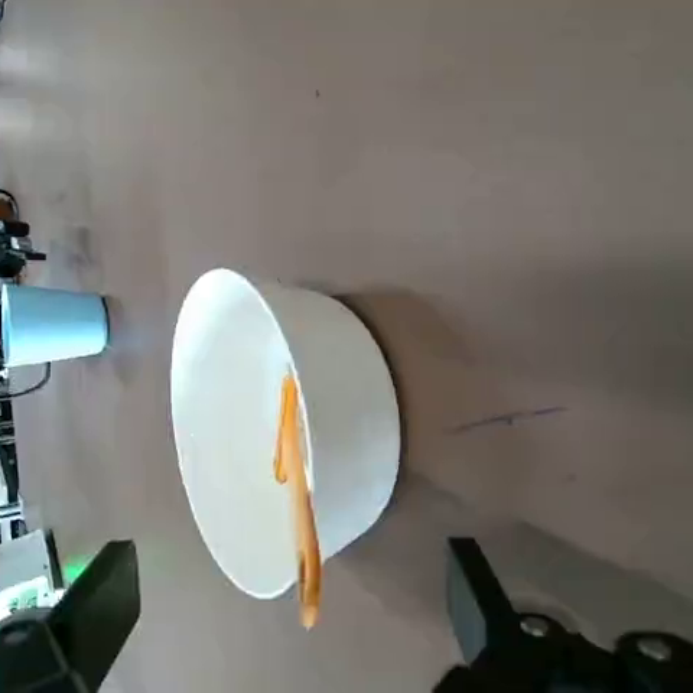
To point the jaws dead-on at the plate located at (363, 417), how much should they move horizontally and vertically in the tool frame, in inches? 0.8 in to the right, 1.2 in up.
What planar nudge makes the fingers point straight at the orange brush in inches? 0.1 in to the right, 0.5 in up.
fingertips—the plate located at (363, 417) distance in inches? 1.7 in.
